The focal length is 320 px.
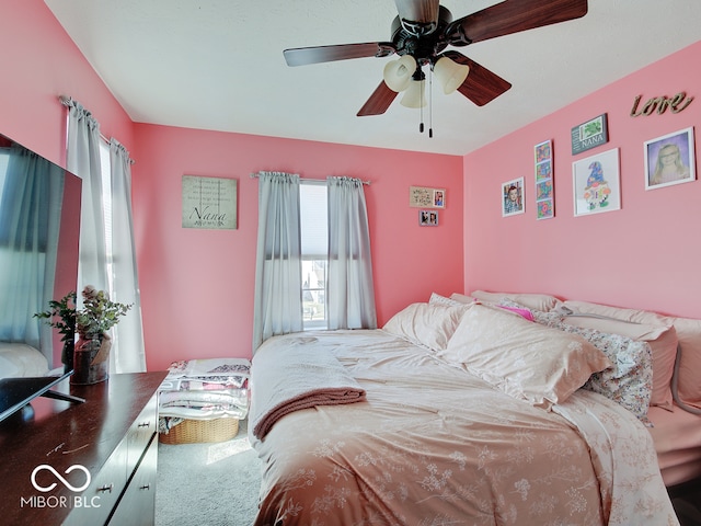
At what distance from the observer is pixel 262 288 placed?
9.60 ft

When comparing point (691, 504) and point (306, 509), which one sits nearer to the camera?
point (306, 509)

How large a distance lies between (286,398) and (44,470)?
0.81 meters

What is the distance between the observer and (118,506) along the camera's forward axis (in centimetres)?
101

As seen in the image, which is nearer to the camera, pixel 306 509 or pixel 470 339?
pixel 306 509

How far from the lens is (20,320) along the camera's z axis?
104 centimetres

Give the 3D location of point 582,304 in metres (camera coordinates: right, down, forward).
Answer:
(1.58, 0.28, 2.21)

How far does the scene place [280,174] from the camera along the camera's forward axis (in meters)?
2.97

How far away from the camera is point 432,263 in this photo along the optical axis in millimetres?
3508

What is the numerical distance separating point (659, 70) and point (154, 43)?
9.35ft

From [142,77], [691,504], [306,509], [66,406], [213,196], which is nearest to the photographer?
[306,509]

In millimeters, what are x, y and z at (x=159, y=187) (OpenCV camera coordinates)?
(-1650, -648, 2783)

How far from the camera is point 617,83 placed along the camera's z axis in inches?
81.8

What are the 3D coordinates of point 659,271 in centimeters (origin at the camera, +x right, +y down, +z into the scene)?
(180, 5, 188)

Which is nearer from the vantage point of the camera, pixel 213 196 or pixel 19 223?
pixel 19 223

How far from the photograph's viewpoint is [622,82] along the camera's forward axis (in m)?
2.05

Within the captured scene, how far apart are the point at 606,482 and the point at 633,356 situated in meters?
0.56

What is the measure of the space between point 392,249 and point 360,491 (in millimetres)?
2507

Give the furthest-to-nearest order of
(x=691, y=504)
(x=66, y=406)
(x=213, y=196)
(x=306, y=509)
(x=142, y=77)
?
(x=213, y=196)
(x=142, y=77)
(x=691, y=504)
(x=66, y=406)
(x=306, y=509)

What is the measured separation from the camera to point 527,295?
263cm

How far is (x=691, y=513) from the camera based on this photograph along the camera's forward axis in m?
1.52

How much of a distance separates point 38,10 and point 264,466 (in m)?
2.21

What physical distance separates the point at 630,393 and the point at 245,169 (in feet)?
10.0
